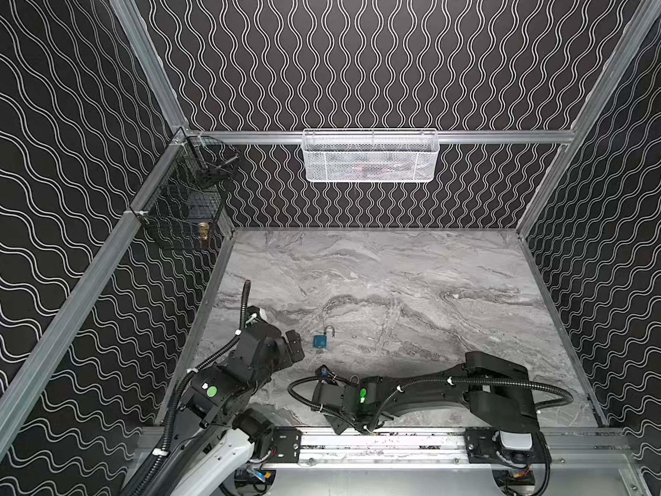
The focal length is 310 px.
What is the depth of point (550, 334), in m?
0.948
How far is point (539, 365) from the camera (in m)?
0.890
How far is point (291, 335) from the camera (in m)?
0.669
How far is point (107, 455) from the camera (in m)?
0.666
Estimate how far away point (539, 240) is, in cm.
116.4
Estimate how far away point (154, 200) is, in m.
0.755
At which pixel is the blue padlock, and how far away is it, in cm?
(322, 341), 92.3 cm
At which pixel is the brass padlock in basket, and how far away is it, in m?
(203, 225), 0.823 m
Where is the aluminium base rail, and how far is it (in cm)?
(367, 448), 76.6 cm
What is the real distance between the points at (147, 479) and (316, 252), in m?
0.814
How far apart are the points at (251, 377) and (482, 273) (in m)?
0.858
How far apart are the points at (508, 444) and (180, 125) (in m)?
1.151
